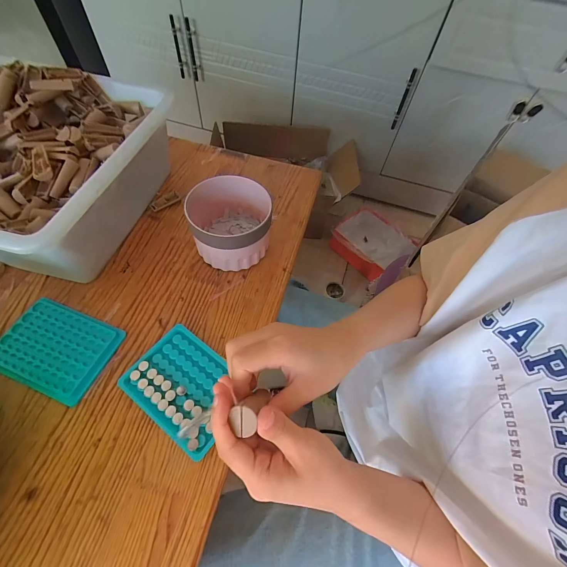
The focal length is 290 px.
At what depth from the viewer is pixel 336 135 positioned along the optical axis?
1.124 m

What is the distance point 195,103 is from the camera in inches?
45.58

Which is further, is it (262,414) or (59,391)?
(59,391)

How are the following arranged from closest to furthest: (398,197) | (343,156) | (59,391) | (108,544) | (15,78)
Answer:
(108,544) → (59,391) → (15,78) → (343,156) → (398,197)

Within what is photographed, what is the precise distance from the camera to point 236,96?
1085 millimetres

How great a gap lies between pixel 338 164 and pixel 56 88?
33.67 inches

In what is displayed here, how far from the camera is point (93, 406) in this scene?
1.072ft

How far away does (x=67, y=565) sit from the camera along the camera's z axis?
10.23 inches

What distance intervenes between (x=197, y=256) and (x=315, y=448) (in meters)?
0.317

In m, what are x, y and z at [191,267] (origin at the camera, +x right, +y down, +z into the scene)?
(-0.135, -0.024, 0.433)

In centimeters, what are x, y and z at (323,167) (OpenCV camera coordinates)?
(15.1, -43.7, 110.7)

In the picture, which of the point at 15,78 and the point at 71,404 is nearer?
the point at 71,404

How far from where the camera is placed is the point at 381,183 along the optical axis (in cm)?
114.7

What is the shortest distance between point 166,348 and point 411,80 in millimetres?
904

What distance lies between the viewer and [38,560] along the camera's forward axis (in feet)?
0.853

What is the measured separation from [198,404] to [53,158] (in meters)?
0.348

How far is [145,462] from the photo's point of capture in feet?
0.995

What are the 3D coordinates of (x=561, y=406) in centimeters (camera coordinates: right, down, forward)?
(20.1, 8.9, 21.4)

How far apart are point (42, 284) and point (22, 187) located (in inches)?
5.02

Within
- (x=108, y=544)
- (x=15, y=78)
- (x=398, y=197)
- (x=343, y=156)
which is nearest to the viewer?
(x=108, y=544)

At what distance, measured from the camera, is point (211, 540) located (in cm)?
33.1

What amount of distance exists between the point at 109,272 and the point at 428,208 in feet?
3.962

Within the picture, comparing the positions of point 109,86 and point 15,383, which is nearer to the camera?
point 15,383
